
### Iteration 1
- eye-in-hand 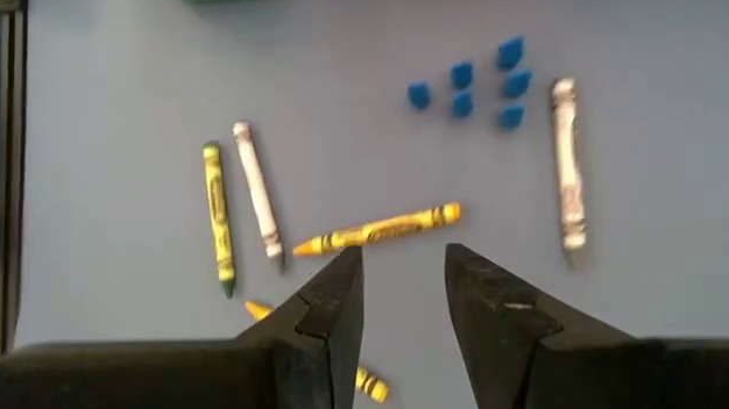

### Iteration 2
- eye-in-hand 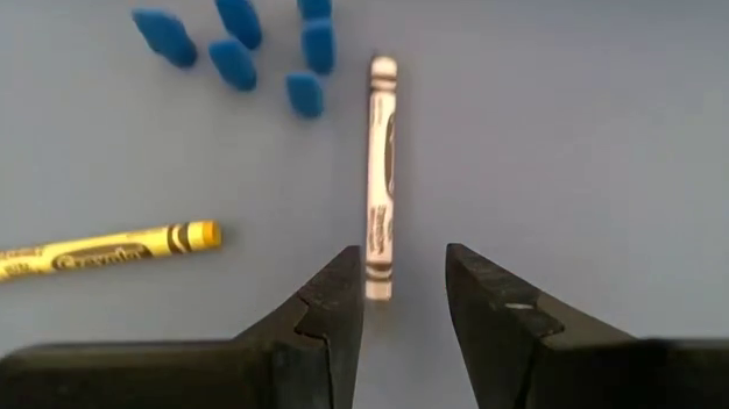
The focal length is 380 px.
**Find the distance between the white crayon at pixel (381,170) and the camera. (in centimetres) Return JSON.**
{"result_cm": 12.0}

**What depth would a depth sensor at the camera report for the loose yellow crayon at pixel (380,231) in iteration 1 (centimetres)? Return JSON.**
{"result_cm": 19.5}

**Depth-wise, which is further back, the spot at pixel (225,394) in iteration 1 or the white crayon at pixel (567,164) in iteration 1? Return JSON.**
{"result": "white crayon at pixel (567,164) in iteration 1"}

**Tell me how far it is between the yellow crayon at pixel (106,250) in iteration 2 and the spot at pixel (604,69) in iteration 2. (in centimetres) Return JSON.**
{"result_cm": 17.6}

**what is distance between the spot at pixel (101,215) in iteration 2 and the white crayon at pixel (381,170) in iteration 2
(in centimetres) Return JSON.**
{"result_cm": 9.0}

